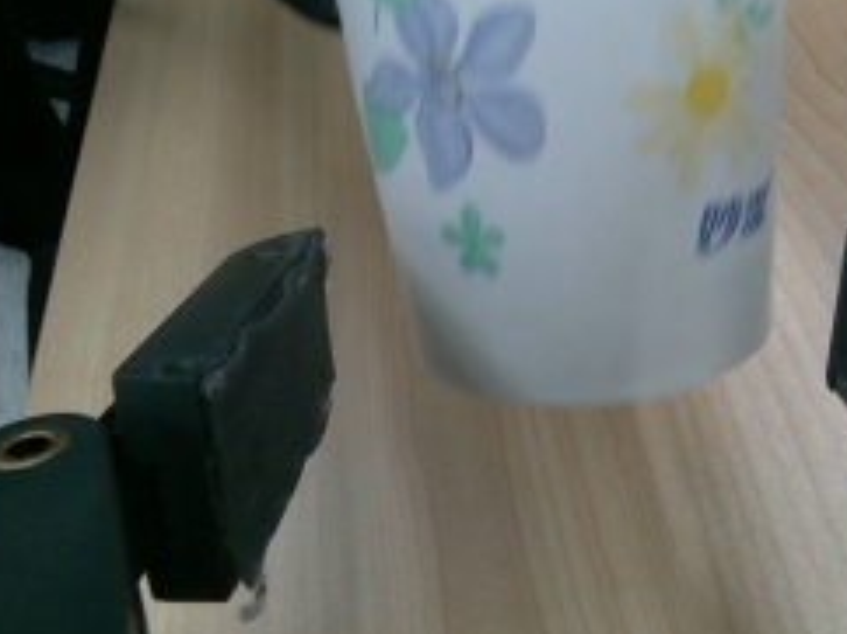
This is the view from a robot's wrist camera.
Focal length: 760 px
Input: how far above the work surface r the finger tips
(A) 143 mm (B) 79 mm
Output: B
